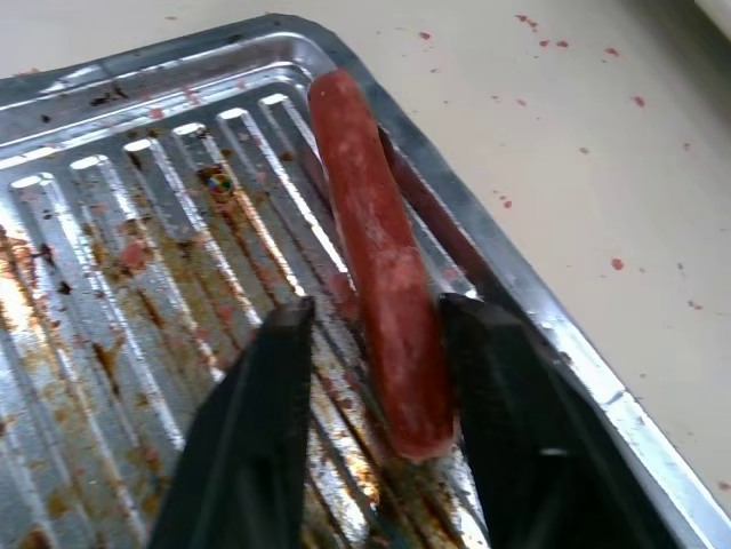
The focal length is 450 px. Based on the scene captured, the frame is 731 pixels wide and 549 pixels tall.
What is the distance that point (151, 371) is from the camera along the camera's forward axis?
0.095 metres

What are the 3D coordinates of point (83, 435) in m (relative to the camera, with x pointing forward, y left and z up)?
(0.087, 0.054, -0.032)

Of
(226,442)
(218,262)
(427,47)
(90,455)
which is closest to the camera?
(226,442)

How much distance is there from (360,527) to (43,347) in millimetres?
75

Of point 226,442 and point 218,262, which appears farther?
point 218,262

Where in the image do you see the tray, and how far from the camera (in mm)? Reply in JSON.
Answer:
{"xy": [137, 376], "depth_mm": 94}

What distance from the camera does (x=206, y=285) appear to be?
10.5 centimetres

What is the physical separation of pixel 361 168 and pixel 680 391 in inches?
3.92

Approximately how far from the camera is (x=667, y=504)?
0.310ft

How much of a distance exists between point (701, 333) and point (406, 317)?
0.306 ft

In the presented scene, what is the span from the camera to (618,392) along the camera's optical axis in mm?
105

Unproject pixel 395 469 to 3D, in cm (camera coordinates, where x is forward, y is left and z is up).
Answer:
(9.5, -0.8, -4.2)

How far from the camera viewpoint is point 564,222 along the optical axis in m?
0.133

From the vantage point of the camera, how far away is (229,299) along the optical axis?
104 millimetres

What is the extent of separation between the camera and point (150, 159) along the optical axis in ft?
0.376

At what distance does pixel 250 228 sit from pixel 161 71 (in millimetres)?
52

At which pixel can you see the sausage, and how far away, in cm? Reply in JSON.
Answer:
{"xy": [377, 276], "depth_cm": 9.6}

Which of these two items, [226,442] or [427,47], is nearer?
[226,442]

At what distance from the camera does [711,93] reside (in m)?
0.173
